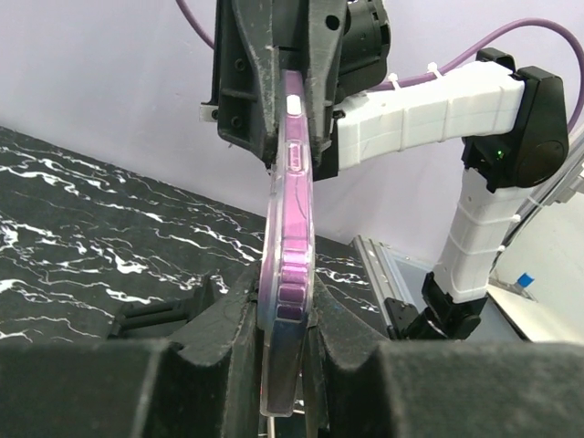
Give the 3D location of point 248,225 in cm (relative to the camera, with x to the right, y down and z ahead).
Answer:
(-7.9, 1.2, 72.3)

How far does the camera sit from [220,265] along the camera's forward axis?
1.970 feet

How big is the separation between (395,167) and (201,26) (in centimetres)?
44.4

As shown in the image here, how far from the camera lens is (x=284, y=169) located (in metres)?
0.122

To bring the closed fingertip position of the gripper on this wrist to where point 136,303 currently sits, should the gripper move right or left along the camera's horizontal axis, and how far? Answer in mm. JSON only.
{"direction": "left", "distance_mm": 185}

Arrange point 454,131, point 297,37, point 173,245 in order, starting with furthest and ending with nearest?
point 173,245
point 454,131
point 297,37

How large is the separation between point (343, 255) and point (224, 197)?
0.861 ft

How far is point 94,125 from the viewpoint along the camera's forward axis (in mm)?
682

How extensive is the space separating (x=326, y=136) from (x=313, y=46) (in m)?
0.049

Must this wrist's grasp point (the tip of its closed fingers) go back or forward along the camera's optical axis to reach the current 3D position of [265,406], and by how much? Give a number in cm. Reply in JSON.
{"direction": "back", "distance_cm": 3.7}

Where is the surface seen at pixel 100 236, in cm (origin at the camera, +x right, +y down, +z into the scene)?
(-26.3, 2.4, 53.6)

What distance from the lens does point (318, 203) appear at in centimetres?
81.7

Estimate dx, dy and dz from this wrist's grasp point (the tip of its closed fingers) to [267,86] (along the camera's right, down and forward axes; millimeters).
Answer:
(-6, -76, 19)

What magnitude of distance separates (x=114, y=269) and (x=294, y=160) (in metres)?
0.447

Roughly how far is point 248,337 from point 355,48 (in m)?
0.269

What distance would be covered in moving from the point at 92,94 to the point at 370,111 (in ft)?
1.721

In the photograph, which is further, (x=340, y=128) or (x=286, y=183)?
(x=340, y=128)

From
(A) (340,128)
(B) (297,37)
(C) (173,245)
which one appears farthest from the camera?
(C) (173,245)

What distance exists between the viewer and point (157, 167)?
722 mm

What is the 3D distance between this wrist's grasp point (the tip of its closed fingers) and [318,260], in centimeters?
59.6

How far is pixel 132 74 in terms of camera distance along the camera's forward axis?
64.5cm

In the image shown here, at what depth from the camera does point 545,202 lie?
2.605 feet

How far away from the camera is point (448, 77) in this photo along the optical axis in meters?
0.375

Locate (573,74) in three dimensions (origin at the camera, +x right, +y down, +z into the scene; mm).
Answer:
(517, -266, 723)

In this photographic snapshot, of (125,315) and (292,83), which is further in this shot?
(125,315)

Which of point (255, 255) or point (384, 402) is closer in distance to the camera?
point (384, 402)

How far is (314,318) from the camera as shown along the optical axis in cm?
9.3
